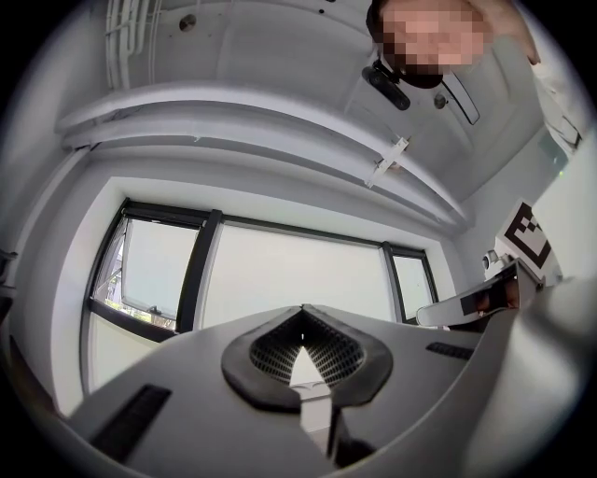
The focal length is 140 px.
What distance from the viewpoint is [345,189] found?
1104mm

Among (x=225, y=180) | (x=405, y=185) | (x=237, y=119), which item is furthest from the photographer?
(x=405, y=185)

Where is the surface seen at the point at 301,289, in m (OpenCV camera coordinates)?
(0.018, 0.374, 0.978)

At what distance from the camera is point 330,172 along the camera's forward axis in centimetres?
97.2

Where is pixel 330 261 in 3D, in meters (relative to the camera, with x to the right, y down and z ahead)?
(0.266, 0.202, 1.167)

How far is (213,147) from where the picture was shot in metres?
0.756

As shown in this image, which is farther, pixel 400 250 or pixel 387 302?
pixel 400 250

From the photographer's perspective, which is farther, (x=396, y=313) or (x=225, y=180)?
(x=396, y=313)

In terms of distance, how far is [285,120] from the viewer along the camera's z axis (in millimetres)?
670

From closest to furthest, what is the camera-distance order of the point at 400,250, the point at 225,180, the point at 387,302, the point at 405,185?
the point at 225,180 → the point at 405,185 → the point at 387,302 → the point at 400,250

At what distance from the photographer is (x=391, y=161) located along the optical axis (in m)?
0.771

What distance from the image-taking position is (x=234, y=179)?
2.704 ft

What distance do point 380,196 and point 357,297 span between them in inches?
35.77

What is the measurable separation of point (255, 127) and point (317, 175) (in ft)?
1.777

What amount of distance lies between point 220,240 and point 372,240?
140.9cm

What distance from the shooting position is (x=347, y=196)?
111.0cm

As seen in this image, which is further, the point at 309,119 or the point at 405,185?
the point at 405,185

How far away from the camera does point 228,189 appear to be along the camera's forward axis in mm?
779

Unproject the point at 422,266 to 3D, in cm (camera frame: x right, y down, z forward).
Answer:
(165.4, 38.5, 152.4)

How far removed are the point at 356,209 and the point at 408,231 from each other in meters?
0.676

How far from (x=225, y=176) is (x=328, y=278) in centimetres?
105.4

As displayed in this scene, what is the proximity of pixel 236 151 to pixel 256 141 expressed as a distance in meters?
0.190

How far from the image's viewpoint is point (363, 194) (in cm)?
113.9
